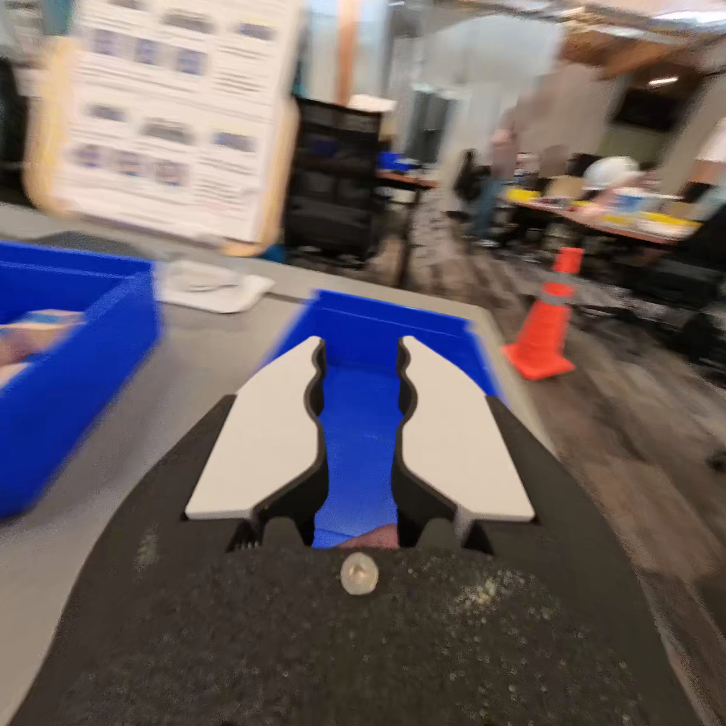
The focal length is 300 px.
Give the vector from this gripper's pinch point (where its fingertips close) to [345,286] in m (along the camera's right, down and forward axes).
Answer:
(-0.039, -0.161, 0.538)

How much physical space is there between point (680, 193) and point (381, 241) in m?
3.884

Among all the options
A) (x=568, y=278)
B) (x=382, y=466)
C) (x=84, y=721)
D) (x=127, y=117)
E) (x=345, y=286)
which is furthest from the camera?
(x=568, y=278)

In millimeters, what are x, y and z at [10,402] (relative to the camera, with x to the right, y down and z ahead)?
(-236, 26, 204)

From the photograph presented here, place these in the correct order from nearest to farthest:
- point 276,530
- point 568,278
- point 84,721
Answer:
point 84,721, point 276,530, point 568,278

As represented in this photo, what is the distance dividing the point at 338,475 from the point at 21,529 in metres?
0.239

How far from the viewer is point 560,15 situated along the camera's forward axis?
151.36 inches

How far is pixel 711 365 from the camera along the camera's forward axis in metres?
2.358

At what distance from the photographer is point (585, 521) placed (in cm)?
6.1

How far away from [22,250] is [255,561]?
52.1 cm

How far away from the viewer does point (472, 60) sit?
16.076 feet

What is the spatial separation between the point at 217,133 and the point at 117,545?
20.24 inches

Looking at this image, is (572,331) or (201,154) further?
(572,331)

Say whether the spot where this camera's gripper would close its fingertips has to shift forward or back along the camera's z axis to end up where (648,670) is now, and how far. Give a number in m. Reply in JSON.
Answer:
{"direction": "back", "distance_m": 0.101}

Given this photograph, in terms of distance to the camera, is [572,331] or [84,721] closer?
[84,721]

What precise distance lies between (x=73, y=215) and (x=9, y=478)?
0.388m

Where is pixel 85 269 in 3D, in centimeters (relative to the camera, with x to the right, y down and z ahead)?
(-34.6, -11.7, 38.0)

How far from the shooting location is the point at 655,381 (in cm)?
203.1

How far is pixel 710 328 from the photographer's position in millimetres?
2397

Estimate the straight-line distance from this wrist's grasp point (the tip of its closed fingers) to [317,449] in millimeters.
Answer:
76

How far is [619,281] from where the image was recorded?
2.286 meters

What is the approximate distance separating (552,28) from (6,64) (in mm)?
6719

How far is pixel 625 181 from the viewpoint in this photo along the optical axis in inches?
81.30

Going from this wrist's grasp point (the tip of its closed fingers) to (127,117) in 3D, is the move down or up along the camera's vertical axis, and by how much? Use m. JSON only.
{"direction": "up", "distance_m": 0.321}

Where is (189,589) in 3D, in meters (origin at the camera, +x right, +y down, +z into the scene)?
(-0.027, 0.035, 0.047)

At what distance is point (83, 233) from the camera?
2.203ft

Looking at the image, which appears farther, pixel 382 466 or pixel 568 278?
pixel 568 278
